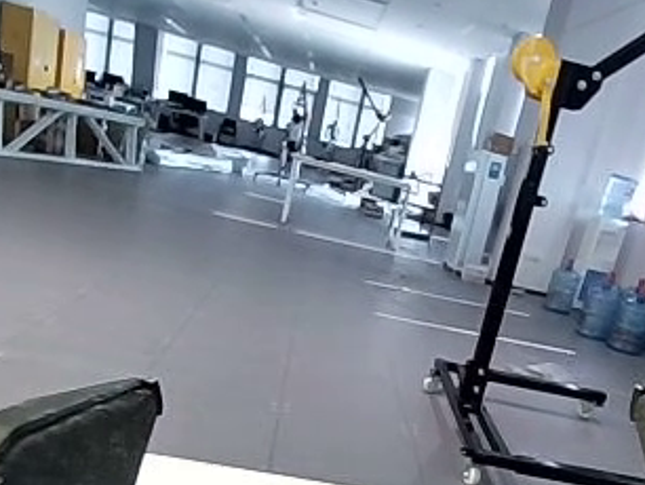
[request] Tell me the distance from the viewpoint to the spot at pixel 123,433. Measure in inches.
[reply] 3.4 inches
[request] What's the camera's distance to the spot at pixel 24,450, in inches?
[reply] 2.7 inches
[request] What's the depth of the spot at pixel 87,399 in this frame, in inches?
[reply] 3.2 inches
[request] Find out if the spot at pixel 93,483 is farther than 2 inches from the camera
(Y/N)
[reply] Y
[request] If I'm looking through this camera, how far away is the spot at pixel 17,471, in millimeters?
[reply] 66 millimeters
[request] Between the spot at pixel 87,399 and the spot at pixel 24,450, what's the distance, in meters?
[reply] 0.014 meters
